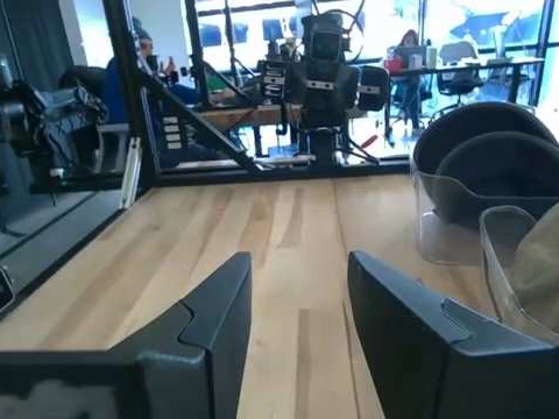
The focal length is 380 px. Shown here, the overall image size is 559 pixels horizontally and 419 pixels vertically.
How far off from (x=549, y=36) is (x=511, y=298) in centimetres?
457.5

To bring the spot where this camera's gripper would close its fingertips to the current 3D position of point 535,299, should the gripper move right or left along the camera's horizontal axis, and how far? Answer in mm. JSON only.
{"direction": "right", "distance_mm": 168}

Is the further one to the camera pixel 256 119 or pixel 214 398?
pixel 256 119

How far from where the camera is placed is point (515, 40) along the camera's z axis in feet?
12.34

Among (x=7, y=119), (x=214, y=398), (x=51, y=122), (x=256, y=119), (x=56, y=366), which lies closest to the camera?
(x=56, y=366)

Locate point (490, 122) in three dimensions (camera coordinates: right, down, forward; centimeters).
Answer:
(22.3, -9.2, 40.2)

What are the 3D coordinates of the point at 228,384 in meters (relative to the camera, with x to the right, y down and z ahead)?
(-0.010, 0.033, 0.071)

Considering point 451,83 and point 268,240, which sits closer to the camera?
point 268,240

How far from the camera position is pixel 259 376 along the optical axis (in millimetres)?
304

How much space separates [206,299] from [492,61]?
14.925 ft

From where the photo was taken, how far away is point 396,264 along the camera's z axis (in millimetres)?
442

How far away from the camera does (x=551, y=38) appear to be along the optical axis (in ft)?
12.04

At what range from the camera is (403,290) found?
8.0 centimetres

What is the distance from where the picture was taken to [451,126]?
424 millimetres

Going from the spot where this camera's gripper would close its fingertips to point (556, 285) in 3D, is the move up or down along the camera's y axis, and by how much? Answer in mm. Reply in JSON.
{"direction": "down", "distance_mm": 32}

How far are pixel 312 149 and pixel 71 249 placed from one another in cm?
46.0

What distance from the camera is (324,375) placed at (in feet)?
0.98

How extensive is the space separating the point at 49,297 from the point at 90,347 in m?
0.13

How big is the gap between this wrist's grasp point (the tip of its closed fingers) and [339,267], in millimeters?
347

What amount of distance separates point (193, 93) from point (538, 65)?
3.50 metres

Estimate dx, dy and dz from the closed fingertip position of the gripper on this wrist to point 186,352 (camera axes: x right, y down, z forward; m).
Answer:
(-0.021, 0.002, -0.055)

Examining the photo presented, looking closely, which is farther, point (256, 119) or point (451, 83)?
point (451, 83)

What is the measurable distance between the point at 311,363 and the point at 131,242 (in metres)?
0.35

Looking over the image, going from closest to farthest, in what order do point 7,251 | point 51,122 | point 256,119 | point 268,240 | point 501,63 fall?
point 268,240 → point 51,122 → point 256,119 → point 7,251 → point 501,63

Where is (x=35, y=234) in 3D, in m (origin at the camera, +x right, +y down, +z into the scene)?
(-1.839, 0.189, 2.787)

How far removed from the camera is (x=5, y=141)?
687mm

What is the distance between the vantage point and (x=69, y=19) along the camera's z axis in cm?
342.6
